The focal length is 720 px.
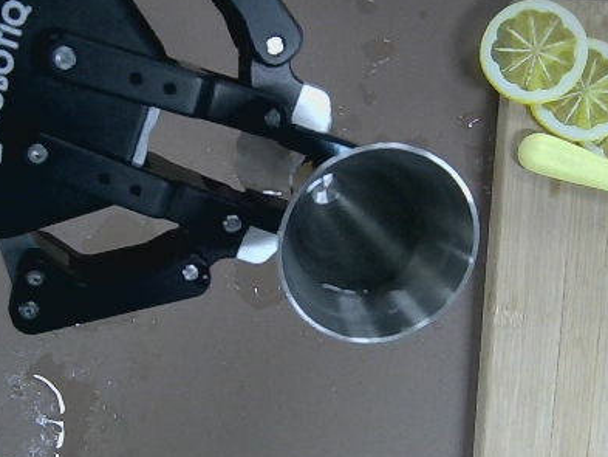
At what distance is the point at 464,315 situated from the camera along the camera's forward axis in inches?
17.86

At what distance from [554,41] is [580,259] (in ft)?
0.415

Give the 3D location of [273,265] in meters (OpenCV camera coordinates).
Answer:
(-0.019, 0.023, 0.447)

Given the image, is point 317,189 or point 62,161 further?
point 317,189

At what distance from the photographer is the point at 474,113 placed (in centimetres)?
45.0

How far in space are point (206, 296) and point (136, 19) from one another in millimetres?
273

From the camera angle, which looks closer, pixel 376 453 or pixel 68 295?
pixel 68 295

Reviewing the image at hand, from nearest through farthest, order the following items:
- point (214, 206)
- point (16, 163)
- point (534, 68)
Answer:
point (16, 163) < point (214, 206) < point (534, 68)

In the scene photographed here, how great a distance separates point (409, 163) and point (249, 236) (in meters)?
0.055

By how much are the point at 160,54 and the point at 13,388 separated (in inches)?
12.70

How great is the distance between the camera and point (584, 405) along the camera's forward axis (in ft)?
1.448

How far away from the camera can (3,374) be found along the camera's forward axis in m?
0.440

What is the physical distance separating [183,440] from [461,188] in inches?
12.60

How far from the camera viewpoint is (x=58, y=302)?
0.682 ft

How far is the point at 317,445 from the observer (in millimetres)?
451

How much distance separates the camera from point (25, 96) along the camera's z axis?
0.186m

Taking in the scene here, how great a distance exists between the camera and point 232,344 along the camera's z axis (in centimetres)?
44.7

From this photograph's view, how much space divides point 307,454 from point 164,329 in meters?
0.121

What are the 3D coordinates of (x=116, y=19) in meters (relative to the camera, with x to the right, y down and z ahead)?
(-0.049, -0.055, 0.188)

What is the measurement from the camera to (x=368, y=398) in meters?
0.452

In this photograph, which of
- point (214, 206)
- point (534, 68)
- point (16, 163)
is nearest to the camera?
point (16, 163)

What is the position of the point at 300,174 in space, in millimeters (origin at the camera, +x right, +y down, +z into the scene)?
(-1, -17, 226)

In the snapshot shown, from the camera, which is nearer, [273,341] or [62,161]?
[62,161]
